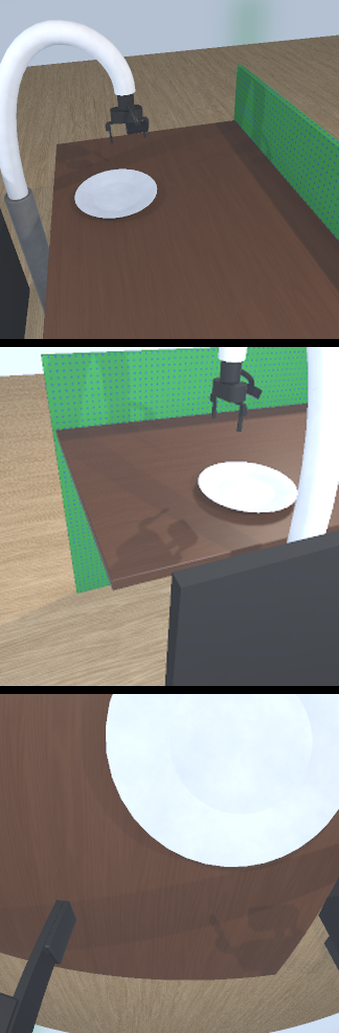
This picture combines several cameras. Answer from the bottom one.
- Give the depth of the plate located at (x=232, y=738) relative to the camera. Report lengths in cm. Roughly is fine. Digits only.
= 20
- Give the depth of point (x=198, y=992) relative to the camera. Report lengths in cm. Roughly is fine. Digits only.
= 219
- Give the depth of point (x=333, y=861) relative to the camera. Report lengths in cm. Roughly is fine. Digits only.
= 30
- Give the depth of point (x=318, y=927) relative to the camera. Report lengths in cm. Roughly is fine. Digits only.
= 172
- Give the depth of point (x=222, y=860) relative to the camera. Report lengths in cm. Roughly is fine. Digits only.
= 26
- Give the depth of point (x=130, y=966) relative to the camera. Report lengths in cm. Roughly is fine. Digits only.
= 41
